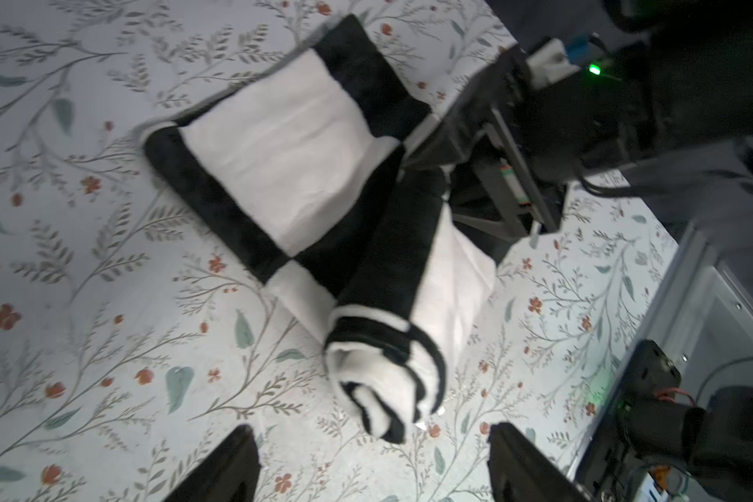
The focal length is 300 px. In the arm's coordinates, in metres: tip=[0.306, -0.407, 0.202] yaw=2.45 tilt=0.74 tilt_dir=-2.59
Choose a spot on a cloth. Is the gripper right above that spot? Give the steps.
Cloth: pixel (282, 161)
Where the gripper would land: (311, 375)
Gap right in the image ≈ -0.035 m
Gap up in the image ≈ 0.180 m
Image right, in the arm's axes = (cos(yaw), sin(yaw)) = (cos(2.45), sin(2.45)) = (-0.770, 0.638)
Image up, in the arm's axes = (-sin(yaw), cos(yaw)) = (-0.638, -0.770)
Move = gap right × image right + gap up × image up = -0.035 × (-0.770, 0.638) + 0.180 × (-0.638, -0.770) = (-0.088, -0.161) m
Goal = tip + move = (0.306, -0.407) + (-0.088, -0.161) = (0.218, -0.568) m
Distance to move = √((-0.088)² + (-0.161)²) = 0.183 m
Lined up (within 0.02 m)? 0.183 ≥ 0.02, so no
